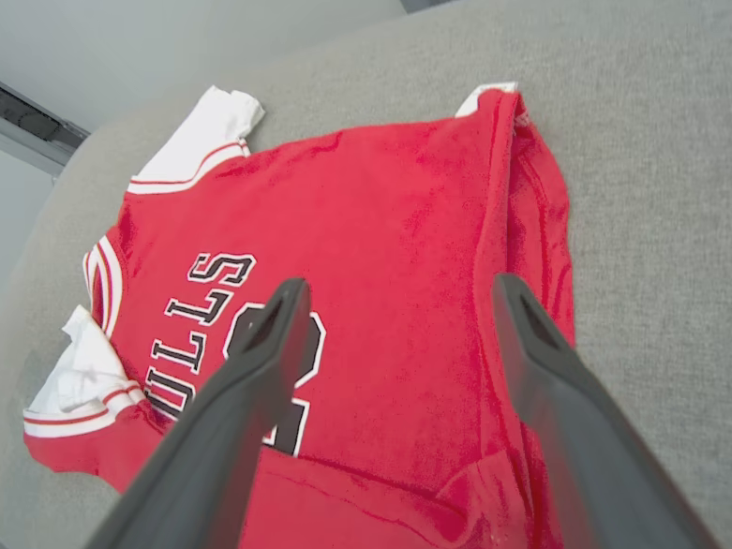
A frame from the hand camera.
When you look at this picture and think about how far things are from the camera, which would you say is nearer, the spot at pixel (127, 86) or the garment at (366, 199)? the garment at (366, 199)
What's the depth to the spot at pixel (516, 77)? Use centimetres. 27.4 cm
Which sits in front relative to the camera, the spot at pixel (552, 387) or the spot at pixel (22, 538)? the spot at pixel (552, 387)
What's the depth of the spot at pixel (10, 416) in this frame? Use centimetres. 47.8 cm
Distance of the spot at pixel (648, 111) from the lens? Use centimetres. 22.1 cm
